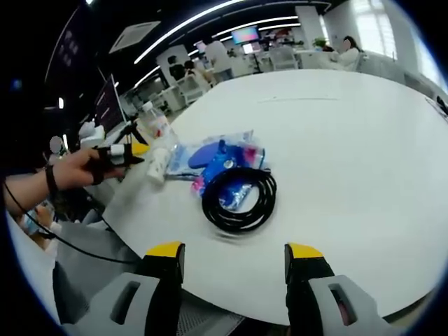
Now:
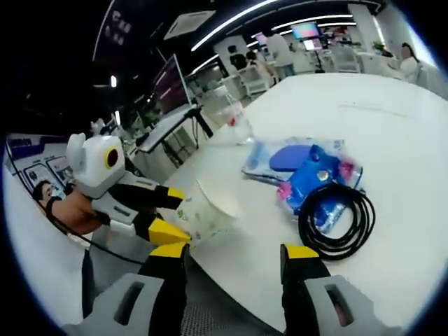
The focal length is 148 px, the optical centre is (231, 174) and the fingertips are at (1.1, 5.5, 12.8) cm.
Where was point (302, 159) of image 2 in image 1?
[214, 154]
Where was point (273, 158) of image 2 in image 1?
[191, 158]
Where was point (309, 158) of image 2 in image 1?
[218, 152]
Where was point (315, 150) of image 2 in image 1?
[223, 144]
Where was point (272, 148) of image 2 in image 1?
[192, 149]
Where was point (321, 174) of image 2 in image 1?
[227, 163]
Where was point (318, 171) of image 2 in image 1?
[225, 161]
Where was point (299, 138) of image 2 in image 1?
[214, 137]
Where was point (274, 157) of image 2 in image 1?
[192, 157]
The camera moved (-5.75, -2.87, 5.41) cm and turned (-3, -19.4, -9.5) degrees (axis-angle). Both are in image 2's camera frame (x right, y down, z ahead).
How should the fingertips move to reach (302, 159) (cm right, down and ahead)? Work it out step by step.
Same point in image 1: (214, 154)
Lens distortion: too large to triangulate
Depth: about 26.0 cm
Right of the camera: about 13.7 cm
Down from the camera: about -2.8 cm
Offset = (right, down, depth) - fingertips = (13.7, -2.8, 26.0) - (1.1, 5.5, 12.8) = (12.6, -8.3, 13.2) cm
Between the fingers? no
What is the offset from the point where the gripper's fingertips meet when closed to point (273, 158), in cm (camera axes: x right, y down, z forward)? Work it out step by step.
Same point in image 1: (191, 158)
Lens distortion: too large to triangulate
Depth: about 30.6 cm
Right of the camera: about 9.0 cm
Down from the camera: about -3.4 cm
Offset = (right, down, depth) - fingertips = (9.0, -3.4, 30.6) - (1.1, 5.5, 12.8) = (7.9, -8.9, 17.8) cm
Between the fingers? no
